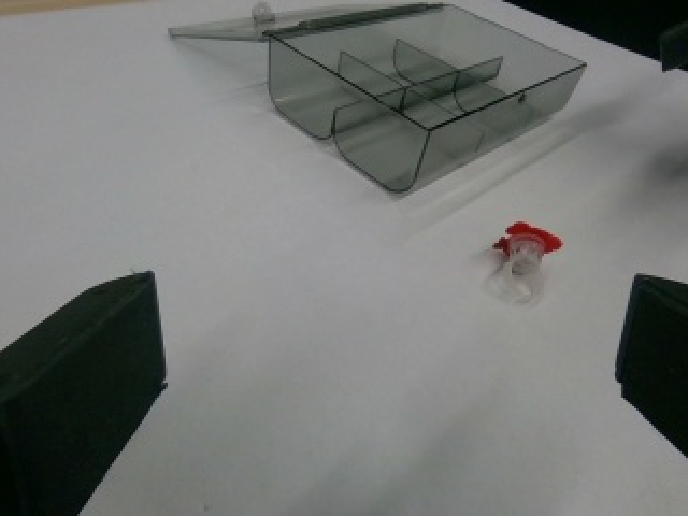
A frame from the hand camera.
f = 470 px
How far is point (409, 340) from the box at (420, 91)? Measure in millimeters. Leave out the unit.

184

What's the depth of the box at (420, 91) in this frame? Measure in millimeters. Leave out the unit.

304

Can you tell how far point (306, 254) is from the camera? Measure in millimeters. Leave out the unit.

217

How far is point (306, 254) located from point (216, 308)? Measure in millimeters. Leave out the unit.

49

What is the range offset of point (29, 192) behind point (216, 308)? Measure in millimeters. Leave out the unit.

31

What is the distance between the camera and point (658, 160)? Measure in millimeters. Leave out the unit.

332

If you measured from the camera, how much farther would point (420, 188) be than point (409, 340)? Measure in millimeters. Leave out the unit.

73

